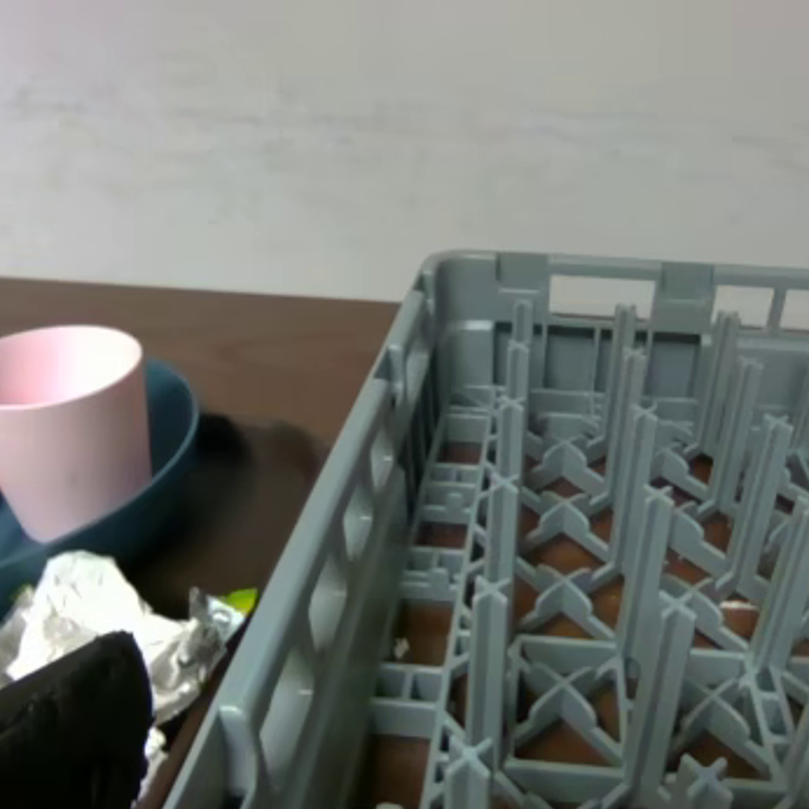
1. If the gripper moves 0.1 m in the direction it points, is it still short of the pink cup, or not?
yes
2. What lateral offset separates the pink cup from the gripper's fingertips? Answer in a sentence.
The sideways correction needed to align the end effector with the pink cup is 0.207 m to the left.
